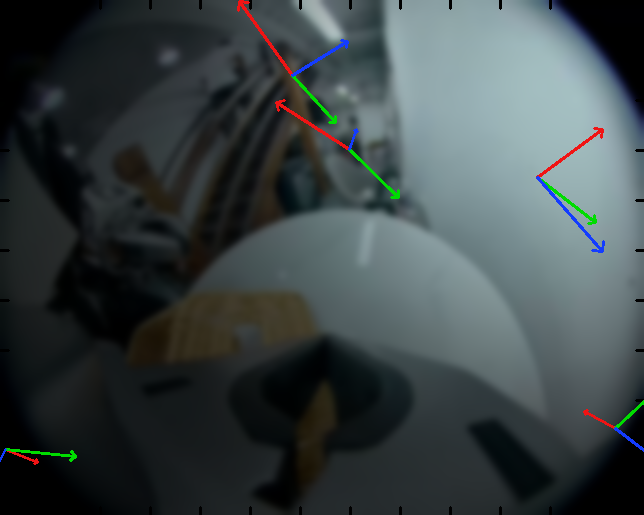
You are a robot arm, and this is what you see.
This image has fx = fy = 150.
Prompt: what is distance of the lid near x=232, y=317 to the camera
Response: 12.4 centimeters

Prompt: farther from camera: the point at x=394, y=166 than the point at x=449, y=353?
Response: yes

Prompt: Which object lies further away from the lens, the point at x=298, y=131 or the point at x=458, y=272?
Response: the point at x=298, y=131

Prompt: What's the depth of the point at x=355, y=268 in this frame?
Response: 23.1 centimeters

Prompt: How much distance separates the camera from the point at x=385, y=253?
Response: 23.6 centimeters

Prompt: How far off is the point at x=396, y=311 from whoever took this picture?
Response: 16.8 centimeters

